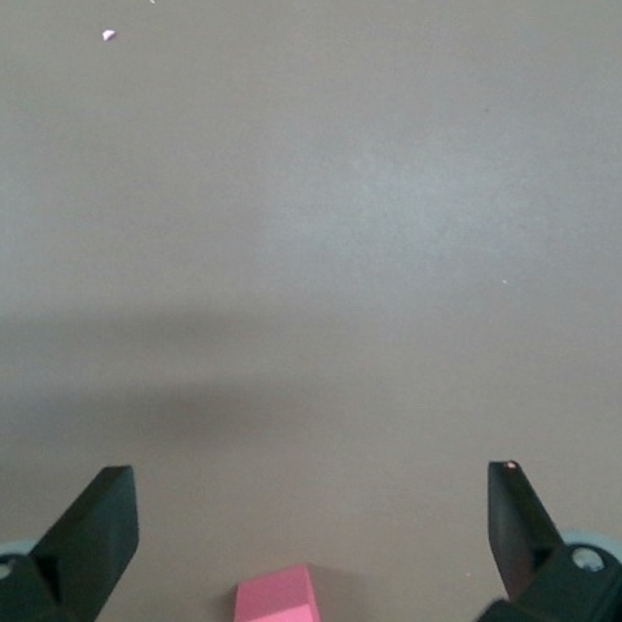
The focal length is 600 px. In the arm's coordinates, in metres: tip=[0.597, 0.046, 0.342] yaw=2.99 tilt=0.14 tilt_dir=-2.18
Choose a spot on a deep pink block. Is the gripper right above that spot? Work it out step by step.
Deep pink block: at (276, 598)
Where the gripper would land: (311, 328)
Offset right in the picture ≈ -0.032 m
Offset up in the picture ≈ -0.210 m
Picture right, in the arm's axes = (cos(yaw), sin(yaw)) = (cos(2.99), sin(2.99)) = (-0.989, 0.151)
Picture up, in the arm's axes = (-sin(yaw), cos(yaw)) = (-0.151, -0.989)
Move = offset right × picture right + offset up × picture up = -0.032 × (-0.989, 0.151) + (-0.210) × (-0.151, -0.989) = (0.063, 0.203) m
Target = tip + move = (0.597, 0.046) + (0.063, 0.203) = (0.660, 0.249) m
Length of the move = √(0.063² + 0.203²) = 0.213 m
Lined up (within 0.02 m)? 0.213 ≥ 0.02, so no
